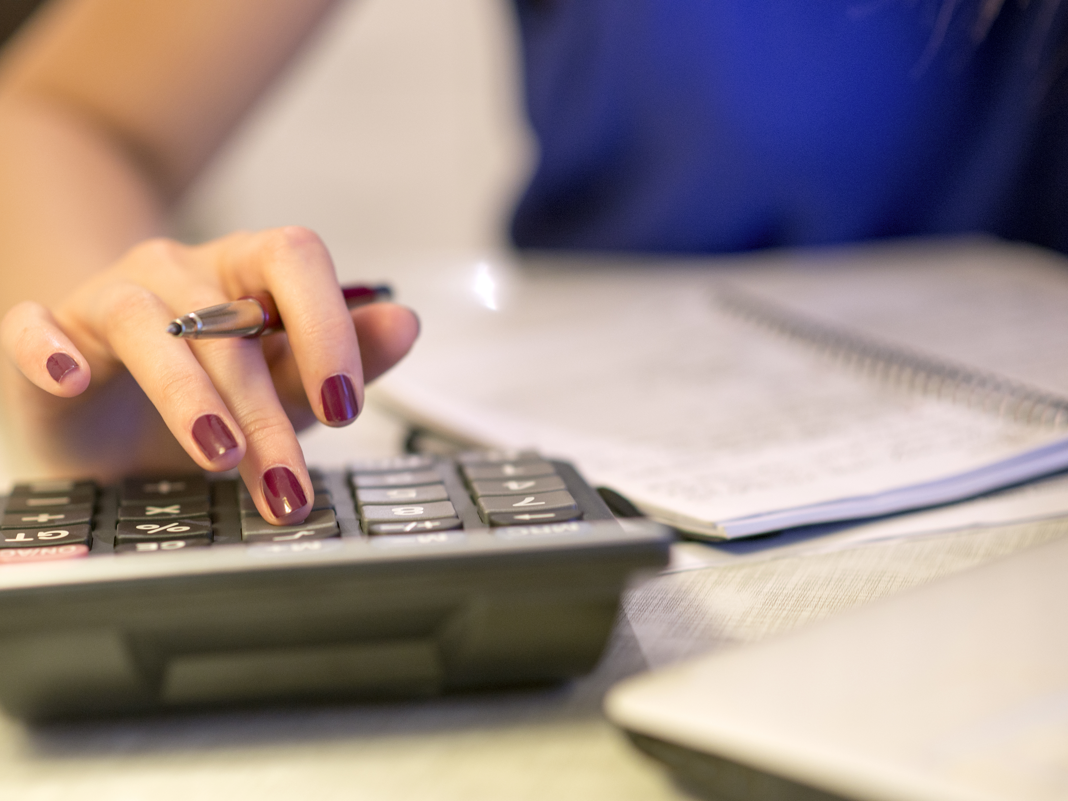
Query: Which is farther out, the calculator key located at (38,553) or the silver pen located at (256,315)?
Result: The silver pen
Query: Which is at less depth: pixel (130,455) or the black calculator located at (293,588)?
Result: The black calculator located at (293,588)
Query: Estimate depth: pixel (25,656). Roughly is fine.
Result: 26 cm
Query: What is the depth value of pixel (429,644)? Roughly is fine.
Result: 27 cm
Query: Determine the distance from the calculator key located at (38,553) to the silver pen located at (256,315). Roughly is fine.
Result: 9 cm
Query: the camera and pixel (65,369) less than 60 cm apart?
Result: Yes
